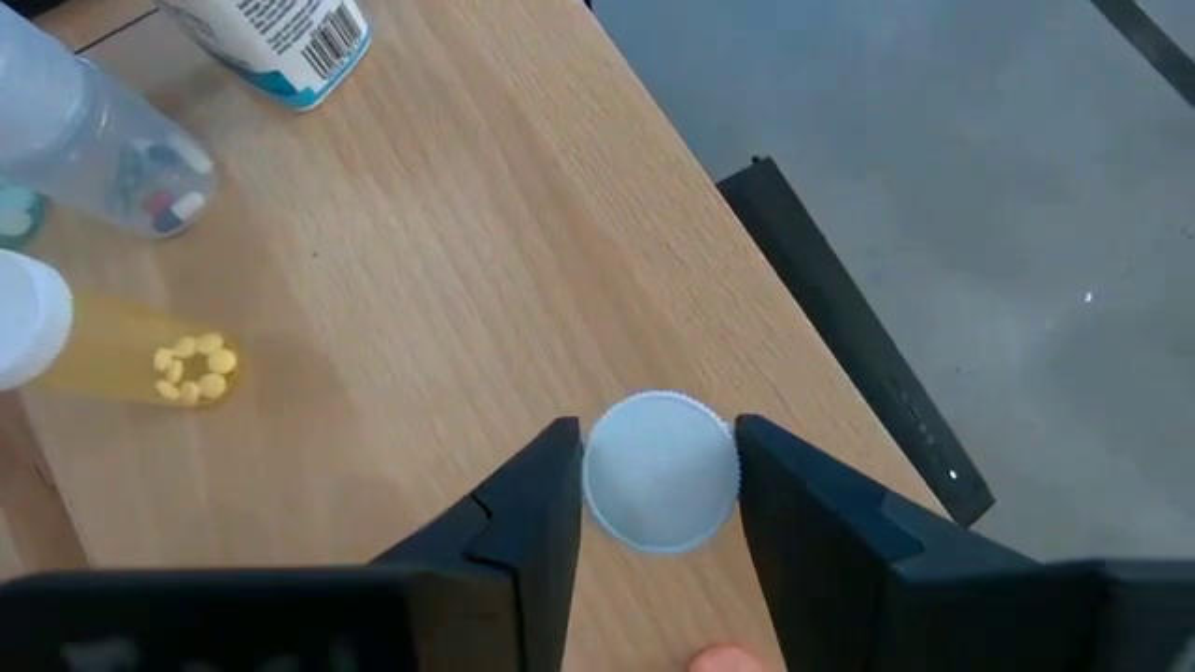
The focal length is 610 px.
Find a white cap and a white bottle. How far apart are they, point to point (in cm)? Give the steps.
White cap: pixel (34, 292), depth ≈ 11.1 cm
White bottle: pixel (288, 43), depth ≈ 16.4 cm
Difference in the image plane ≈ 7.5 cm
Depth difference = 16.4 − 11.1 = 5.3 cm
Straight-line distance = √(difference in the image plane² + depth difference²) = √(7.5² + 5.3²) = 9.2 cm
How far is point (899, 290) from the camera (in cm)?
118.7
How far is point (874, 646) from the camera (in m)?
0.061
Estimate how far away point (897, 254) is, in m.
1.202
